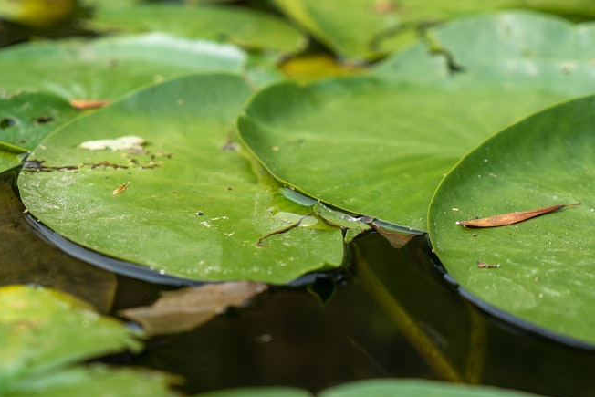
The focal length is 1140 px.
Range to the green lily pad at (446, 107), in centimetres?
66.1 centimetres.
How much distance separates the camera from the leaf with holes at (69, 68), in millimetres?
706 millimetres.
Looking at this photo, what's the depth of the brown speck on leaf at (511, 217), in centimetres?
54.6 centimetres.
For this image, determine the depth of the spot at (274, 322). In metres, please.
0.507 metres.
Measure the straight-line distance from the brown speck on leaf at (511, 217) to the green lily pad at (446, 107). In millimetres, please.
132 millimetres.
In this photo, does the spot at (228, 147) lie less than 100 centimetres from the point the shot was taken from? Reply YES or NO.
YES.
